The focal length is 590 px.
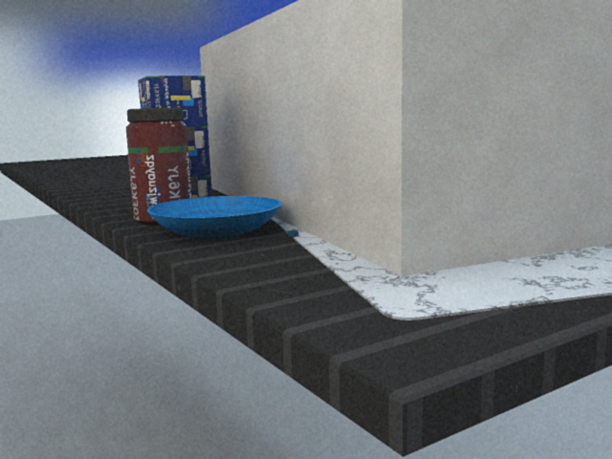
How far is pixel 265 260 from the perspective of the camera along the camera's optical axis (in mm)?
491

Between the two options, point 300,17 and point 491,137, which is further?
point 300,17

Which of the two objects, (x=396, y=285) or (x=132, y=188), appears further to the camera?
(x=132, y=188)

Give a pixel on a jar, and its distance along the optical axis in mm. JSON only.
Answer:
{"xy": [157, 159], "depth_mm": 638}

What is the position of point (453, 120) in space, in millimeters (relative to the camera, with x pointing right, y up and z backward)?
(106, 78, -421)

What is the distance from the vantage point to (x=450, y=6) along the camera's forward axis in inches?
15.91

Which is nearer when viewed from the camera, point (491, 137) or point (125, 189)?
point (491, 137)

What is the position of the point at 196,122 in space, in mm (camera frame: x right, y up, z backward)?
(-135, 132, -729)

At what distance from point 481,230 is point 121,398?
1424 millimetres

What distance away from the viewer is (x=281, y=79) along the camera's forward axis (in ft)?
2.000

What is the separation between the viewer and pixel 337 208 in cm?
51.7

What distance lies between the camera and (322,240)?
55.1cm

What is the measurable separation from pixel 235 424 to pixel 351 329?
124.0cm

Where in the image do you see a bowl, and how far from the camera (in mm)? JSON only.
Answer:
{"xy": [215, 209], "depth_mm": 661}

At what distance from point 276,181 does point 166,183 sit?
4.74 inches

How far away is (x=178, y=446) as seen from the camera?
138.8 centimetres

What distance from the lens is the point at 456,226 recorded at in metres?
0.438

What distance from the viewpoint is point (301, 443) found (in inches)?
54.51

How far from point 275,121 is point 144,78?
0.622 feet
